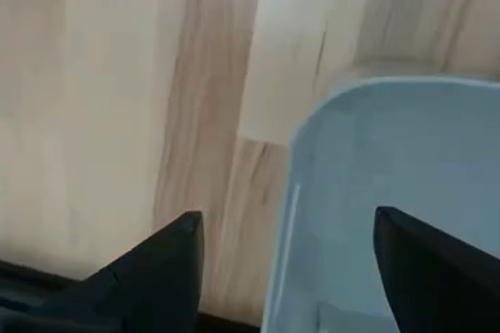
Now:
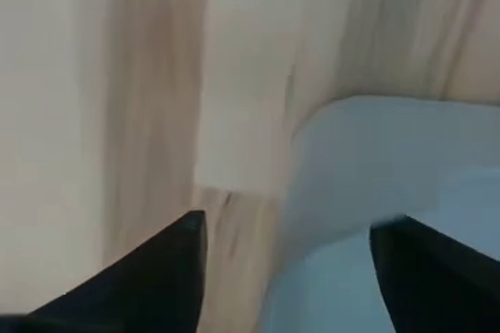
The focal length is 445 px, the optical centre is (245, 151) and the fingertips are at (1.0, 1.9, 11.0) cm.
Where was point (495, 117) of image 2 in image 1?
[486, 81]
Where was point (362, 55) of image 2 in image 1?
[378, 33]
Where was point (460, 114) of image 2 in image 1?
[456, 84]
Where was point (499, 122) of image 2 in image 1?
[488, 91]
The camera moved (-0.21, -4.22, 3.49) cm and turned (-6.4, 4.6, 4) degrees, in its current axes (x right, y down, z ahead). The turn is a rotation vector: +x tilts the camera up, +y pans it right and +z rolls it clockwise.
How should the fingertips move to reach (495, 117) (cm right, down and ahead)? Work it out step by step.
Same point in image 1: (486, 81)
Lens distortion: small
With the camera's turn undone = (486, 81) rotated by (6.4, -4.6, -4) degrees = (440, 17)
Shift in y = 17 - 117 = -100 px
Pixels from centre = 17 - 151 = -134 px
Depth = (focal length * move down - pixels from centre * move ahead) / shift = (445 * (-4.22) - (-134) * 3.49) / (-100) = (-1877.9 - (-467.66)) / (-100) = -1410.24 / (-100) = 14.1 cm
Right of the camera = (x - centre x) * depth / focal length = (495 - 245) * 14.1 / 445 = 7.9 cm
Down from the camera = (y - centre y) * depth / focal length = (117 - 151) * 14.1 / 445 = -1.1 cm
Offset = (right, down, depth) - fingertips = (7.9, -1.1, 14.1) - (1.0, 1.9, 11.0) = (6.9, -3.0, 3.1) cm
If I closed now, would that point be between the fingertips? no
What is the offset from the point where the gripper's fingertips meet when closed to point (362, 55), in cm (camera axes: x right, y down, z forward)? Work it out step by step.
Same point in image 1: (378, 33)
Lens distortion: small
With the camera's turn undone = (378, 33) rotated by (6.4, -4.6, -4) degrees = (334, -27)
Shift in y = -27 - 55 = -82 px
Pixels from centre = -27 - 151 = -178 px
Depth = (focal length * move down - pixels from centre * move ahead) / shift = (445 * (-4.22) - (-178) * 3.49) / (-82) = (-1877.9 - (-621.22)) / (-82) = -1256.68 / (-82) = 15.3 cm
Right of the camera = (x - centre x) * depth / focal length = (362 - 245) * 15.3 / 445 = 4.0 cm
Down from the camera = (y - centre y) * depth / focal length = (55 - 151) * 15.3 / 445 = -3.3 cm
Offset = (right, down, depth) - fingertips = (4.0, -3.3, 15.3) - (1.0, 1.9, 11.0) = (3.0, -5.2, 4.3) cm
If I closed now, would that point be between the fingertips? no
